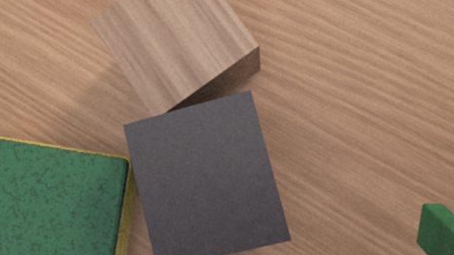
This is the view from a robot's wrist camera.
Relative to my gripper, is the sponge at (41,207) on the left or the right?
Should be left.
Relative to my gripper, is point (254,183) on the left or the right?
Should be right.
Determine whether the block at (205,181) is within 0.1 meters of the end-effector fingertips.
Yep.
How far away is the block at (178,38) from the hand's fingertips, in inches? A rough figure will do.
3 inches from the fingertips.
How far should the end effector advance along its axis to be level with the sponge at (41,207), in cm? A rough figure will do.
8 centimeters in the pointing direction.
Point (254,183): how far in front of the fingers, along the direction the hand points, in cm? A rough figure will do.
I'd say 4 centimeters.
